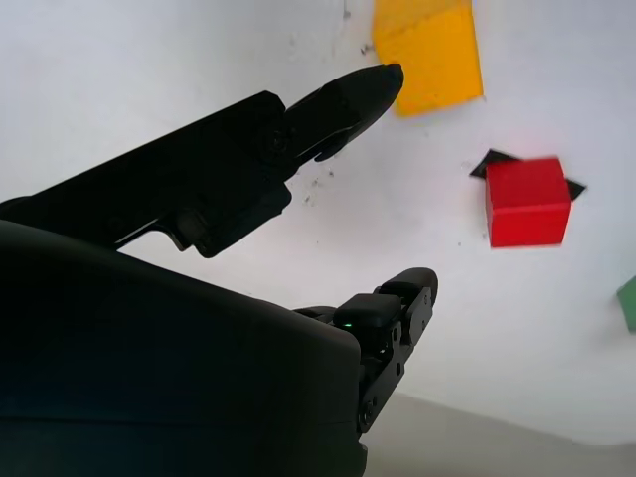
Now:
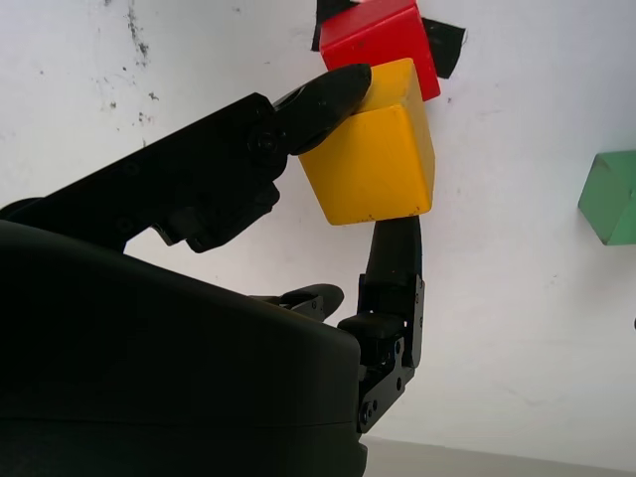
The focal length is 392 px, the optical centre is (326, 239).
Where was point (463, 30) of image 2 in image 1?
[585, 187]
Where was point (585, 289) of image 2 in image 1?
[596, 337]
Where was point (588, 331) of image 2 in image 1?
[585, 360]
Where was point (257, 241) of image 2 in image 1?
[364, 266]
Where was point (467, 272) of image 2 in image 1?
[513, 312]
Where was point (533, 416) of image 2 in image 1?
[517, 399]
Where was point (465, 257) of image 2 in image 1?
[516, 304]
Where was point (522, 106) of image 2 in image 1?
[604, 234]
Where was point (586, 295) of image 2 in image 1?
[595, 340]
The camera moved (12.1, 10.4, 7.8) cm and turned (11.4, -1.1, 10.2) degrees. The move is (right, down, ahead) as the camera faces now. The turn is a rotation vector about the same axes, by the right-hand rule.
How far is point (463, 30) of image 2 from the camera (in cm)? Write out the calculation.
In image 1: (585, 187)
Lens distortion: small
With the camera's turn undone = (585, 187) rotated by (-11.4, 1.1, -10.2) degrees = (585, 219)
Shift in y = 219 - 30 = 189 px
Pixels from centre = 219 - 239 = -20 px
Depth = (focal length * move down - pixels from centre * move ahead) / shift = (392 * 10.4 - (-20) * 7.8) / 189 = (4076.8 - (-156)) / 189 = 4232.8 / 189 = 22.4 cm
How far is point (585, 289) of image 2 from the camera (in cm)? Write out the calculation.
In image 1: (596, 337)
Lens distortion: small
With the camera's turn undone = (596, 337) rotated by (-11.4, 1.1, -10.2) degrees = (646, 371)
Shift in y = 371 - 289 = 82 px
Pixels from centre = 371 - 239 = 132 px
Depth = (focal length * move down - pixels from centre * move ahead) / shift = (392 * 10.4 - 132 * 7.8) / 82 = (4076.8 - 1029.6) / 82 = 3047.2 / 82 = 37.2 cm
